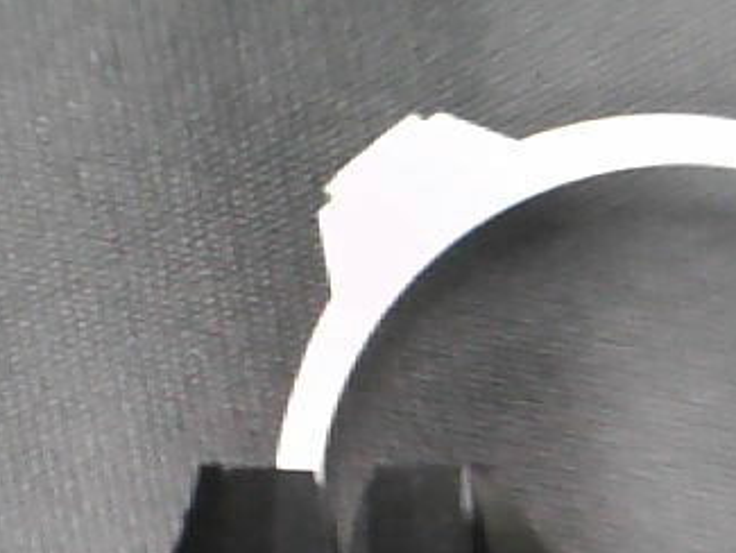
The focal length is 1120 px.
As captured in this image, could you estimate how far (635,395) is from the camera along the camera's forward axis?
0.188m

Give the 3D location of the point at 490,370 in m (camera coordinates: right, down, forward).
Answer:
(0.020, 0.016, 0.189)

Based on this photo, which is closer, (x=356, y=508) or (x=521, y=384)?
(x=356, y=508)

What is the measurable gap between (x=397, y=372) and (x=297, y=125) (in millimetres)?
45

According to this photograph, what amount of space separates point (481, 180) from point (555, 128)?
15 mm

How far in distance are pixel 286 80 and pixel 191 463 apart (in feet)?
0.224

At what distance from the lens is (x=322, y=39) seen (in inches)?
7.12

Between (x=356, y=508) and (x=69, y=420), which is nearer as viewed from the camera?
(x=356, y=508)

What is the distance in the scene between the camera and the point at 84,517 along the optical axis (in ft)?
0.651

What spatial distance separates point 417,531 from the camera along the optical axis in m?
0.098

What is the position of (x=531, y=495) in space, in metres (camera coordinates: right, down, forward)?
(0.028, 0.037, 0.192)

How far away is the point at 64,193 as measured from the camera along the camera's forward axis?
188mm

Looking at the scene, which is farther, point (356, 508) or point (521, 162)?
point (521, 162)

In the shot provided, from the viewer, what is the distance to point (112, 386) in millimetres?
194

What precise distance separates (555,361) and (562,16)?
5.6 centimetres

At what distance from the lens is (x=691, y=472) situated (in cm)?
19.0

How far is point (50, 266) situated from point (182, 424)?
0.116ft

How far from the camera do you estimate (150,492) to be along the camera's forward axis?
0.645 ft

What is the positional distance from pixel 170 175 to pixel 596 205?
7.0 centimetres

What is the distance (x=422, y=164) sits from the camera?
0.181 meters

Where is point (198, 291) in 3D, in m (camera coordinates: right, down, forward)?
(-0.029, 0.003, 0.190)
